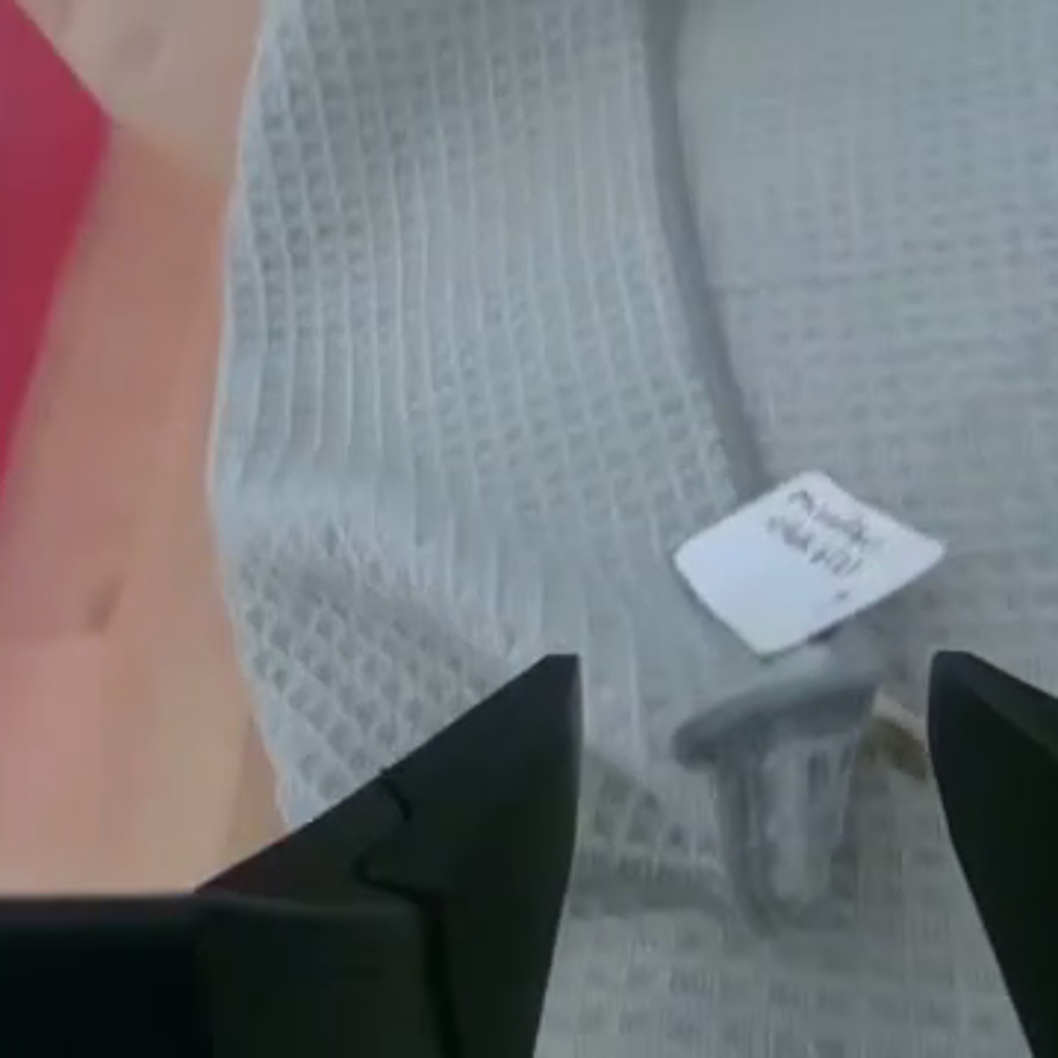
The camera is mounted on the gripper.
1. Using depth, how far is the white care label near (806, 555) from the cloth near (676, 249)? Report lengths in inches. Answer in JSON.
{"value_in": 3.4}
2. Now determine: the cloth near (676, 249) or the white care label, which is farther from the camera? Answer in JSON.
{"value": "cloth"}
3. how wide would u say the white care label is
Report lengths in inches. Answer in JSON.
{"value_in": 1.4}
